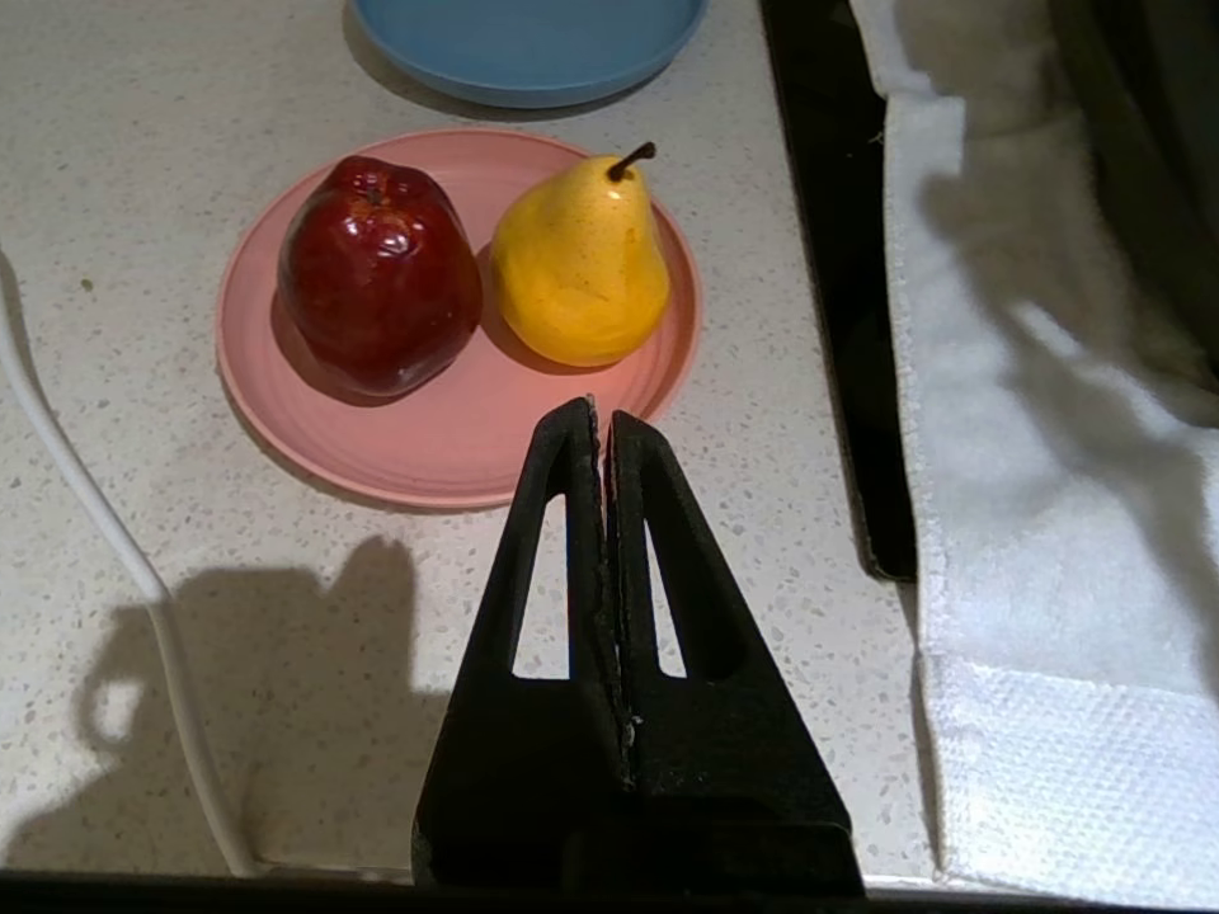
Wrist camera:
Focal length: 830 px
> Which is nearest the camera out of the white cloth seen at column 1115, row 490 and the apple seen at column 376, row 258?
Should be the apple.
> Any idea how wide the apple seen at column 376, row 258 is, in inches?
Maybe 2.6 in.
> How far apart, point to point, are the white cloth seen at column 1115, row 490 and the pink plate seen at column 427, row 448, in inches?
About 10.2 in.
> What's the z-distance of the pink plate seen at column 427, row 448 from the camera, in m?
It's about 0.315 m away.
